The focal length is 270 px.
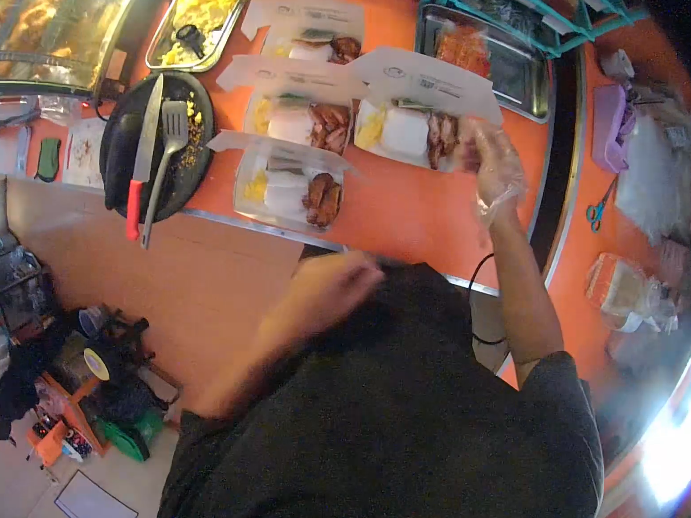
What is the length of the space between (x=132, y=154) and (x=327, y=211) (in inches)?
17.35

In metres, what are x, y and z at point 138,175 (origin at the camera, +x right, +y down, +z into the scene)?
(-0.426, -0.183, 0.429)

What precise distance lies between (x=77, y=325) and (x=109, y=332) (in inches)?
23.60

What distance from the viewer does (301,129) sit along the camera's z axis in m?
0.44

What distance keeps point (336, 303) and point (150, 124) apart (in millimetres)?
515

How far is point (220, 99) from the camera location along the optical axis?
0.45 m

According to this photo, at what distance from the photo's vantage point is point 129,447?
1.40 m

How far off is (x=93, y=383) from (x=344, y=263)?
233.7cm

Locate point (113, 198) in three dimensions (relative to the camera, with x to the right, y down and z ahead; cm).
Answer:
(-50.1, -14.2, 42.7)

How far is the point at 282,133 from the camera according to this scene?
1.464 ft

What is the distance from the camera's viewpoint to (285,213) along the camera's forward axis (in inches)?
19.19

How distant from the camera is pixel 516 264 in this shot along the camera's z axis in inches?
12.04

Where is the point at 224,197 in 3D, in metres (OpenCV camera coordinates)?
(-0.236, -0.124, 0.491)

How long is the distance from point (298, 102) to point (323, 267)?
324mm

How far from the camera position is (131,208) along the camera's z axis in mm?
442

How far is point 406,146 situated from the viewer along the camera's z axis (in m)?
0.46

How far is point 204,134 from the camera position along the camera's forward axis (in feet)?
1.44
